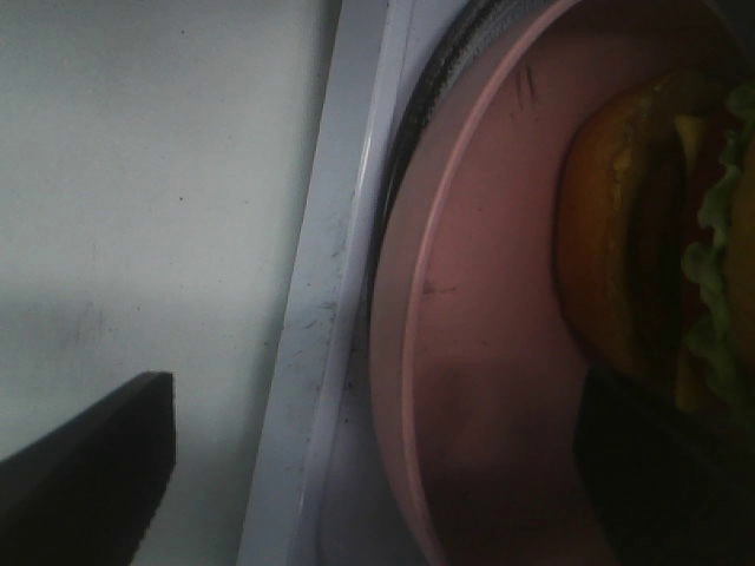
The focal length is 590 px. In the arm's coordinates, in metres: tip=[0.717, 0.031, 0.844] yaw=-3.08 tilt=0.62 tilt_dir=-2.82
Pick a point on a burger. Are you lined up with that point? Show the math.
Burger: at (656, 209)
Going straight down, the gripper lands at: (208, 302)
Error right in the picture ≈ 0.109 m
Error up in the picture ≈ 0.034 m
Picture right, in the arm's axes = (cos(yaw), sin(yaw)) = (cos(-3.08), sin(-3.08)) = (-0.998, -0.062)
Picture up, in the arm's axes = (-sin(yaw), cos(yaw)) = (0.062, -0.998)
Move = error right × picture right + error up × picture up = 0.109 × (-0.998, -0.062) + 0.034 × (0.062, -0.998) = (-0.107, -0.041) m
Goal = tip + move = (0.717, 0.031) + (-0.107, -0.041) = (0.610, -0.010) m
Distance to move = √((-0.107)² + (-0.041)²) = 0.115 m
Lined up (within 0.02 m)? 0.115 ≥ 0.02, so no
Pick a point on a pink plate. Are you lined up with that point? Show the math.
Pink plate: at (478, 364)
Going straight down, the gripper lands at: (208, 302)
Error right in the picture ≈ 0.070 m
Error up in the picture ≈ -0.018 m
Picture right, in the arm's axes = (cos(yaw), sin(yaw)) = (cos(-3.08), sin(-3.08)) = (-0.998, -0.062)
Picture up, in the arm's axes = (-sin(yaw), cos(yaw)) = (0.062, -0.998)
Move = error right × picture right + error up × picture up = 0.070 × (-0.998, -0.062) + (-0.018) × (0.062, -0.998) = (-0.071, 0.014) m
Goal = tip + move = (0.717, 0.031) + (-0.071, 0.014) = (0.646, 0.045) m
Distance to move = √((-0.071)² + 0.014²) = 0.072 m
Lined up (within 0.02 m)? 0.072 ≥ 0.02, so no
